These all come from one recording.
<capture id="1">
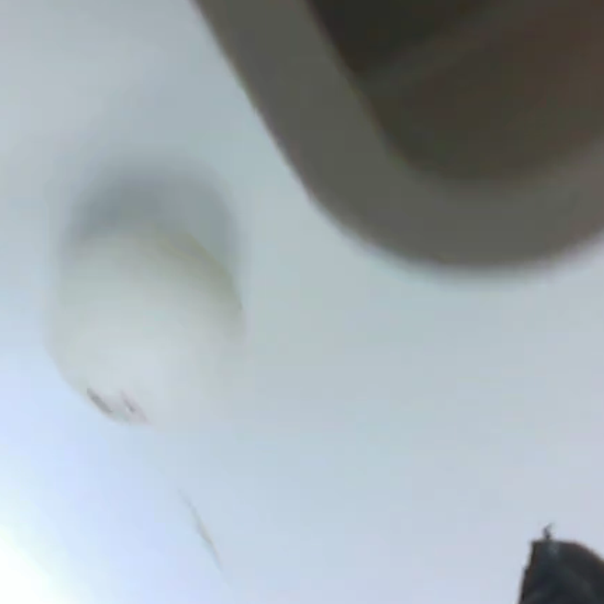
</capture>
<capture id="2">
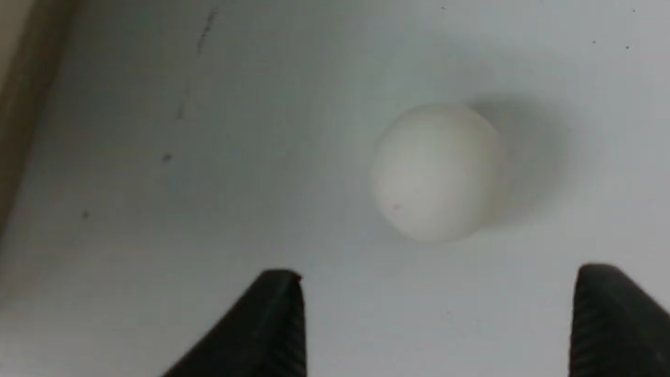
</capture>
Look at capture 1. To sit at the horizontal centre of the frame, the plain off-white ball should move right.
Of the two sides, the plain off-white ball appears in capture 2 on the right.
